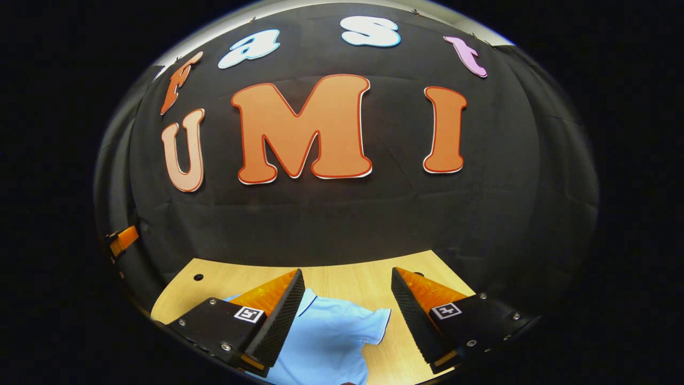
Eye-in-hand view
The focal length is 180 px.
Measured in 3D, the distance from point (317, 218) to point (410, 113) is 43.5cm.
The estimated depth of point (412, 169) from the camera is 45.5cm.
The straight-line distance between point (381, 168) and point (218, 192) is 49.2cm.
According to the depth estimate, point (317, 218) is 49.3cm from the camera.
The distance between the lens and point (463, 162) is 45.8cm.
